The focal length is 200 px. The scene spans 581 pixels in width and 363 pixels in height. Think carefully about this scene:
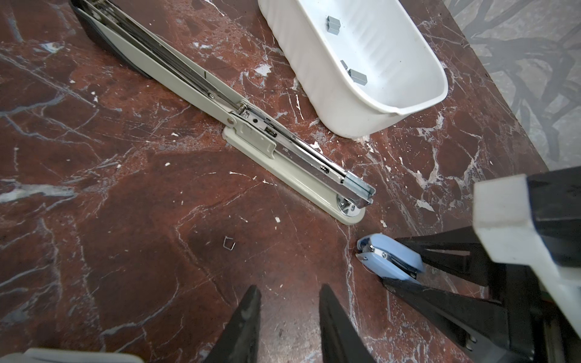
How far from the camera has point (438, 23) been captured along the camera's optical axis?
469mm

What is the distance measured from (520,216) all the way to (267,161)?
0.513ft

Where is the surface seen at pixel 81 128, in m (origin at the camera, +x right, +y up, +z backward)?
(-0.152, 0.035, -0.149)

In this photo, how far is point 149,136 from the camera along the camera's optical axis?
0.535 ft

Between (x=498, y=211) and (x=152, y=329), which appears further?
(x=152, y=329)

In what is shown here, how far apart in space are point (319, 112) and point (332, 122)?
0.020 meters

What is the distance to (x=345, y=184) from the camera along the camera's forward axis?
174mm

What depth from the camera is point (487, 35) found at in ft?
1.706

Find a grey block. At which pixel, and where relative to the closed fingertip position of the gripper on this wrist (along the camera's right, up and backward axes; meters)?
(357, 184), offset (0.059, 0.047, -0.083)

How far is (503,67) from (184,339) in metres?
0.787

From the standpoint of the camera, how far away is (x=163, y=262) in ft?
0.457

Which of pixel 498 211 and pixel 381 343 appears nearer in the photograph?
pixel 498 211

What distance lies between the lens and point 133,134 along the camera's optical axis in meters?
0.160

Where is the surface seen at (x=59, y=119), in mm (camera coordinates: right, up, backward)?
(-164, 41, -146)

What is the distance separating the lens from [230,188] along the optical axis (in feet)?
0.564

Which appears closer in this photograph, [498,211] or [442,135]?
[498,211]

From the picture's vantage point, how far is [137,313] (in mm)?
126

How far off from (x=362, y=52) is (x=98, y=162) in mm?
333
